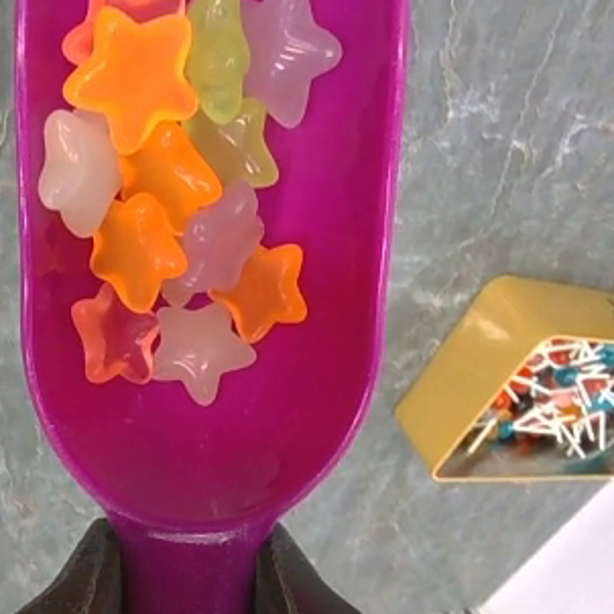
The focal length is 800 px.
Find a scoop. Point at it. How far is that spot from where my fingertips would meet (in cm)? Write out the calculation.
Where the fingertips would meet: at (193, 538), depth ≈ 14.9 cm
Scoop: at (192, 480), depth ≈ 12.4 cm
Forward = object depth - fingertip depth = 12.4 - 14.9 = -2.5 cm
Right of the fingertips ≈ 0.0 cm
Down from the fingertips ≈ -1.2 cm
Straight-line distance = √(forward² + right² + down²) = √((-2.5)² + 0.0² + (-1.2)²) = 2.8 cm
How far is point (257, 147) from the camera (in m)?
0.12
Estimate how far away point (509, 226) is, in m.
0.40
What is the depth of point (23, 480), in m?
0.43
